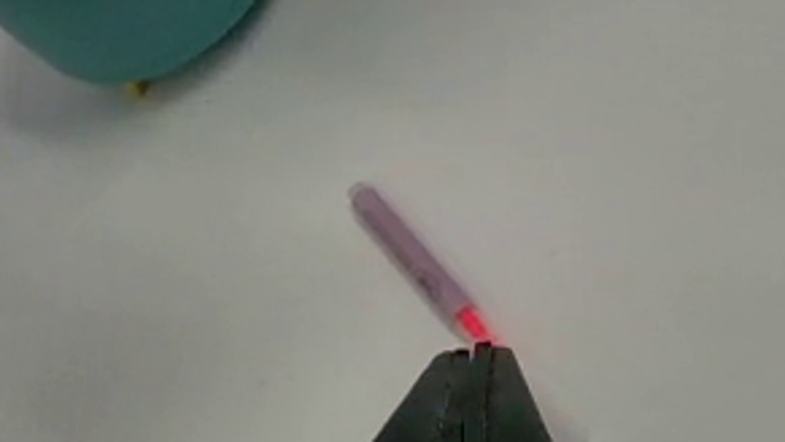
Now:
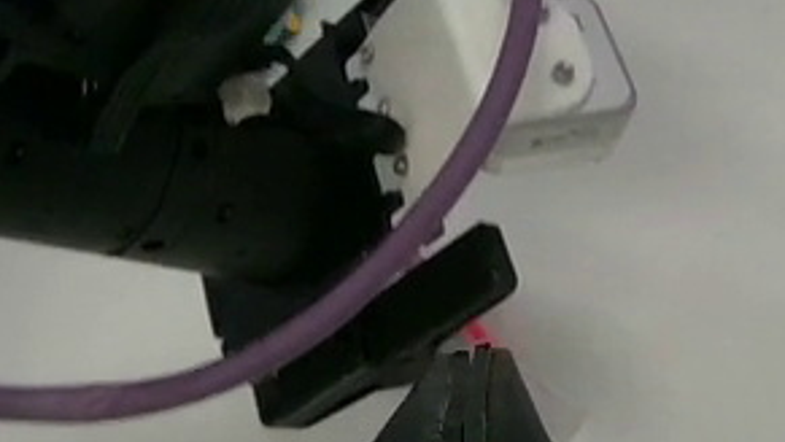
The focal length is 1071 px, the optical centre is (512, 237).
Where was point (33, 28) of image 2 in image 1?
moved
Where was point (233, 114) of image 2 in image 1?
moved
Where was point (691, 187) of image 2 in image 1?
[714, 174]
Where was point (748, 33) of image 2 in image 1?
[778, 5]
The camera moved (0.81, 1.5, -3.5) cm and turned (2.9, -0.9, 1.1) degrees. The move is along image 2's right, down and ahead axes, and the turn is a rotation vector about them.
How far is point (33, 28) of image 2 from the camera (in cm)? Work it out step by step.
In image 1: it moved, so can't triangulate
Estimated depth ≈ 20.8 cm
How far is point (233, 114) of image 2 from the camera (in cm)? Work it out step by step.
In image 1: it moved, so can't triangulate
Estimated depth ≈ 26.4 cm
